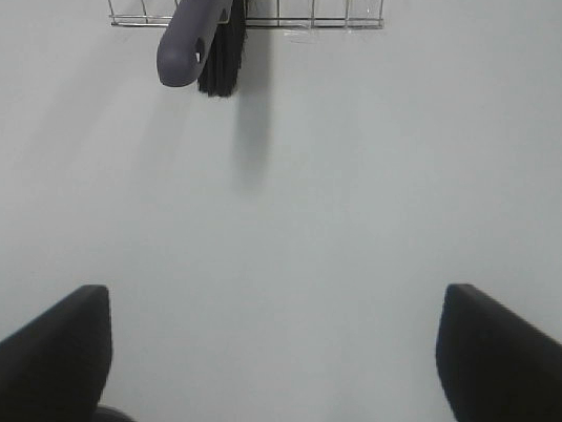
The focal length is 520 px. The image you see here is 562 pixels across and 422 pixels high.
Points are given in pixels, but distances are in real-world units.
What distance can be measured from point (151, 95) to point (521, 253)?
0.36m

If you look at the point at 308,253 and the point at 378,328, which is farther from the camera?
the point at 308,253

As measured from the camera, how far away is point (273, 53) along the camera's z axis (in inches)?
21.48

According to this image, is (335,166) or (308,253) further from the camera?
(335,166)

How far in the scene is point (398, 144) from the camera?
46.4 cm

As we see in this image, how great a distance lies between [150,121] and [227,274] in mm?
183

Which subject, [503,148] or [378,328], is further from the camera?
[503,148]

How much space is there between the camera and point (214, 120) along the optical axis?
0.49 metres

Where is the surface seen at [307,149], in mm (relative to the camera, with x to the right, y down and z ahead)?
(23, -55, 463)

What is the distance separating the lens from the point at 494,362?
0.10 meters

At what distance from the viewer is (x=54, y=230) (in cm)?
41.8

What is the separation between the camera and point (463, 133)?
47.0 cm

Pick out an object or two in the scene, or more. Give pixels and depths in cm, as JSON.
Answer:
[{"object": "brush", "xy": [206, 15], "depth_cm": 36.7}]

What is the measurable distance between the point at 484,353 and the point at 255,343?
0.27 m

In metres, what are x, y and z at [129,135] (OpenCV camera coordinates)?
(-0.139, -0.069, 0.478)

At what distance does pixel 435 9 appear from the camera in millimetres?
582

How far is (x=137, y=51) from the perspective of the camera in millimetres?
552

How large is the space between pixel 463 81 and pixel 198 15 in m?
0.28
